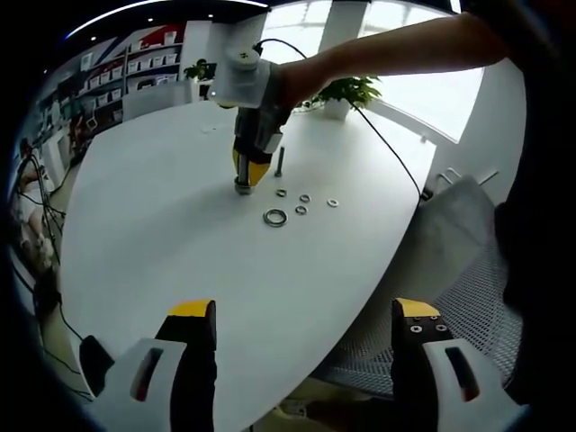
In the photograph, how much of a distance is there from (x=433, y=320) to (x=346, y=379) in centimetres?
11.0

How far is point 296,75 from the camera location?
0.187 metres

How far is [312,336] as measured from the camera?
16.5cm

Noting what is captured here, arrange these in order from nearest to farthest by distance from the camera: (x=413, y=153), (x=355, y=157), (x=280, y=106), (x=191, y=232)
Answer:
(x=280, y=106)
(x=191, y=232)
(x=355, y=157)
(x=413, y=153)

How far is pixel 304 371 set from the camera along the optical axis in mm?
136

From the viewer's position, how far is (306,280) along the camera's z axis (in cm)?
21.2

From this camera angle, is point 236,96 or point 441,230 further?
point 441,230

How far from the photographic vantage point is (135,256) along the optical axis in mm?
175

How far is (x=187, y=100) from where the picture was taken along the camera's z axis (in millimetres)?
748

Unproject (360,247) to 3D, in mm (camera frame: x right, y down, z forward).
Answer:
(92, 39, 266)

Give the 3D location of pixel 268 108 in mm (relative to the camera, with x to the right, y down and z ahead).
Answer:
(-34, -134, 198)

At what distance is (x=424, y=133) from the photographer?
1793 millimetres

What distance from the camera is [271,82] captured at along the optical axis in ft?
0.567

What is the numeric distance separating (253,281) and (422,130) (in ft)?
8.357

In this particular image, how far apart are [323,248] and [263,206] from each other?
0.112 meters

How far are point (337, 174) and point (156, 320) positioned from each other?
420 mm

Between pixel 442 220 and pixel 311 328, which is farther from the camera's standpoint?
pixel 442 220
